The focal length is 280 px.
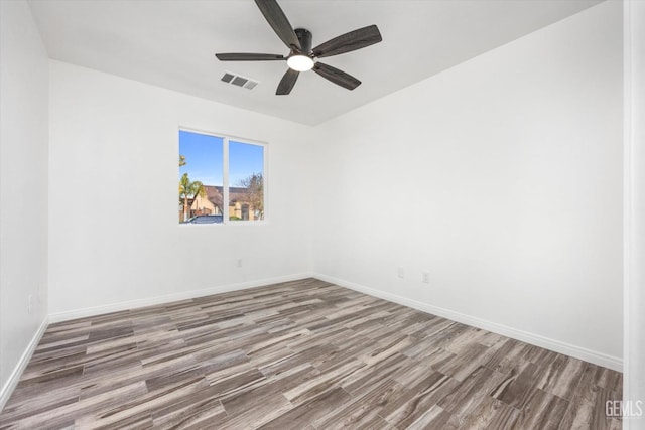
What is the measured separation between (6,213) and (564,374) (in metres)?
3.92

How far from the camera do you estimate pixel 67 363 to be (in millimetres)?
2164

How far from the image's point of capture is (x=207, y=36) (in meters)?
2.54

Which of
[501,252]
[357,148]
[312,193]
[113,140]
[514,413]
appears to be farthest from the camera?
[312,193]

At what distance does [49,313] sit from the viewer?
2.88 metres

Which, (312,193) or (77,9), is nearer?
(77,9)

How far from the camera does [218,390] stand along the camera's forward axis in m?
1.85

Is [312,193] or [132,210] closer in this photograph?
[132,210]

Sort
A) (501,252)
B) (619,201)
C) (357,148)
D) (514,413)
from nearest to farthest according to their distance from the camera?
(514,413)
(619,201)
(501,252)
(357,148)

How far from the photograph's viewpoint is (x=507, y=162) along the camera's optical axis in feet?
8.59

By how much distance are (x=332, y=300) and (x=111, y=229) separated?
275 centimetres

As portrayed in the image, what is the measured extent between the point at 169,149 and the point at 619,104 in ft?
14.5

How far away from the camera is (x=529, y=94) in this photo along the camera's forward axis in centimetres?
249

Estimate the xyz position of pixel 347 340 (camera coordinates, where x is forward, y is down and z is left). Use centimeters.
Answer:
(253, 113, -22)

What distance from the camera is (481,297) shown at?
281 cm

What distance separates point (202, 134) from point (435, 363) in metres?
3.92

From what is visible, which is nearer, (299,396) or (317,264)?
(299,396)

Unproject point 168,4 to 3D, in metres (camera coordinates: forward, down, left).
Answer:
(2.17, -1.62, 1.18)

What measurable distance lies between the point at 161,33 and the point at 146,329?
2.76m

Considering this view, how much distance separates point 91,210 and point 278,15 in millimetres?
2895

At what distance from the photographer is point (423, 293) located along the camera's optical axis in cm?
330

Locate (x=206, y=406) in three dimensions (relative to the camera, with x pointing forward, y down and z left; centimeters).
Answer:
(170, 115, 70)

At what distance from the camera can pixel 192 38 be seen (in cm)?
257
